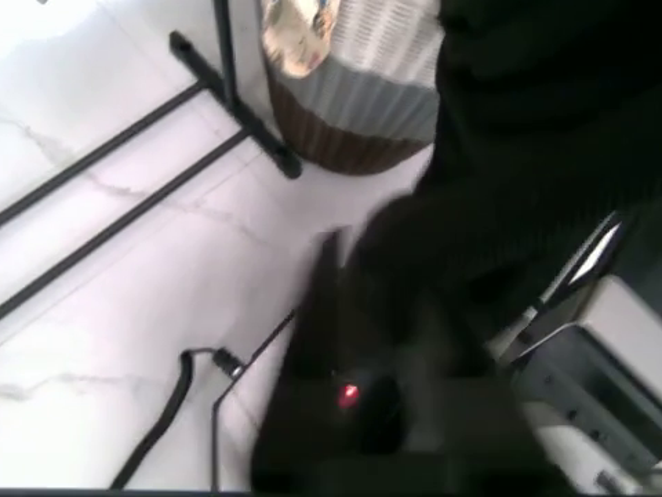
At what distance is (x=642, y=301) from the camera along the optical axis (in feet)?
1.17

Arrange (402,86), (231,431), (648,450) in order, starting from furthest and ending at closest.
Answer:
(402,86)
(231,431)
(648,450)

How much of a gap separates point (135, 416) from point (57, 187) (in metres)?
0.44

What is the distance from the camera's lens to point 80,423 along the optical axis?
731 millimetres

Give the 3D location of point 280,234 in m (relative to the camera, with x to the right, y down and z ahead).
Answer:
(-0.097, -0.028, 0.878)

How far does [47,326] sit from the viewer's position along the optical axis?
0.77 metres

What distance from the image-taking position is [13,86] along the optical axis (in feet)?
2.84

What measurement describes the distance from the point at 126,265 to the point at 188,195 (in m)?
0.17

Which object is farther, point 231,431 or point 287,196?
point 287,196

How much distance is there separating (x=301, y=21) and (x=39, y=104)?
65.0 centimetres

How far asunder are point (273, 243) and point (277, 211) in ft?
0.22

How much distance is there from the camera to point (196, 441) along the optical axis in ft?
2.47

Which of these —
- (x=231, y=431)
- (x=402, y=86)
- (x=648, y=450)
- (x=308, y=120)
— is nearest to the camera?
(x=648, y=450)

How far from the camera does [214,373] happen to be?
30.94 inches

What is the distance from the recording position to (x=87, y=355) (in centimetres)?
76.2

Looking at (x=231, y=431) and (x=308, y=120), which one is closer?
(x=231, y=431)

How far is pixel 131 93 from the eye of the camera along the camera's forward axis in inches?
35.82

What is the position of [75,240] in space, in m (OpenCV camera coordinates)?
(-0.467, -0.014, 0.816)

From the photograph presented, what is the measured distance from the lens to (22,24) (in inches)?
34.88

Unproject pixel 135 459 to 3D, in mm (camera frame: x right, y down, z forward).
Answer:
(-316, 341, 720)

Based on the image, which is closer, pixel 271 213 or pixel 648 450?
pixel 648 450

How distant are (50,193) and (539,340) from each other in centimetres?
85.6

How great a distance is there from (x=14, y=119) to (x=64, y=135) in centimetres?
9.6
